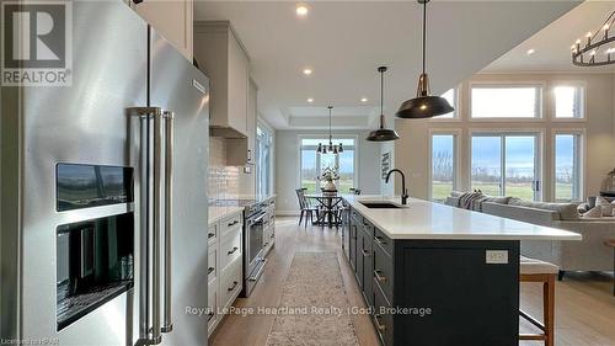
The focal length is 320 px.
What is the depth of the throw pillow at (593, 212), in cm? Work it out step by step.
Edge pixels: (583, 214), (602, 213)
Physical span ≈ 24.4 cm
Span in pixels = √((602 − 583)² + (214 − 213)²) = 19 px
Distance from the camera = focal length × physical span ÷ span in pixels = 320 × 24.4 ÷ 19 = 410.9 cm
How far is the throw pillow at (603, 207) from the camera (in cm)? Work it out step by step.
Edge pixels: (601, 196), (601, 216)
Physical span ≈ 26.9 cm
Span in pixels = 216 − 196 = 20 px
Distance from the camera = focal length × physical span ÷ span in pixels = 320 × 26.9 ÷ 20 = 430.4 cm
